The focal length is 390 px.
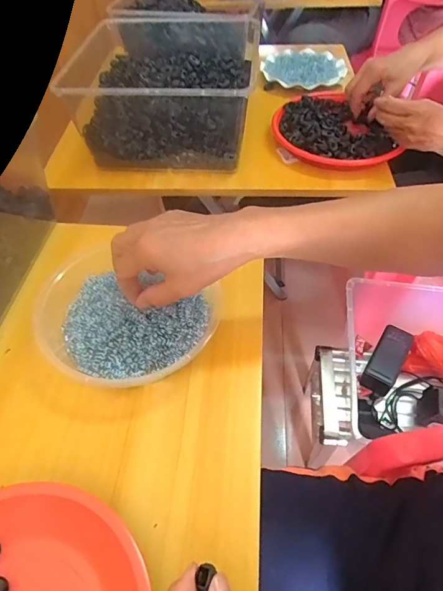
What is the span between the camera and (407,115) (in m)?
0.574

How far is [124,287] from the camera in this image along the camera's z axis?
1.242 ft

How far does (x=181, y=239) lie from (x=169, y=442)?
182 mm

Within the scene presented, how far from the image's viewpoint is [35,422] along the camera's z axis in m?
0.362

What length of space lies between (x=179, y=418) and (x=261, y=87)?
2.446ft

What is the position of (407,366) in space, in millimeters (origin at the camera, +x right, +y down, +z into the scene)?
(349, 132, 728)

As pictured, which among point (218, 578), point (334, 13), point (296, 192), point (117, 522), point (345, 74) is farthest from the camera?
point (334, 13)

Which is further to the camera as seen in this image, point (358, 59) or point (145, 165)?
point (358, 59)

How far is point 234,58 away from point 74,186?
408 mm

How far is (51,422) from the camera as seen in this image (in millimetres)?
362

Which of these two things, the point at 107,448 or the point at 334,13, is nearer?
the point at 107,448

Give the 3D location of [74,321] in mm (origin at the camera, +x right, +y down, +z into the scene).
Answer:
(-155, 27, 412)

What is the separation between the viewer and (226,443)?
1.158 feet

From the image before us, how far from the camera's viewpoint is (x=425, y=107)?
570 millimetres

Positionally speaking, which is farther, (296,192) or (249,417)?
(296,192)

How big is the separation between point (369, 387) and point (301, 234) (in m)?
0.471

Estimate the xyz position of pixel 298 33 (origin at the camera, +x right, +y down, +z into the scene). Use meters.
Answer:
(0.265, -0.897, 1.330)

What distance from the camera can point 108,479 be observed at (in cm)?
33.0

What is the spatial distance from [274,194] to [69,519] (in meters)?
0.523

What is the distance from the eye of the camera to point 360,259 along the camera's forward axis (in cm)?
36.1

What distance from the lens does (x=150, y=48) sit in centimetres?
79.6

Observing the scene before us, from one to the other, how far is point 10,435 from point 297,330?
791mm

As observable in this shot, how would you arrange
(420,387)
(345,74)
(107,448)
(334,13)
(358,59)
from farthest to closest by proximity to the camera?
(358,59)
(334,13)
(345,74)
(420,387)
(107,448)
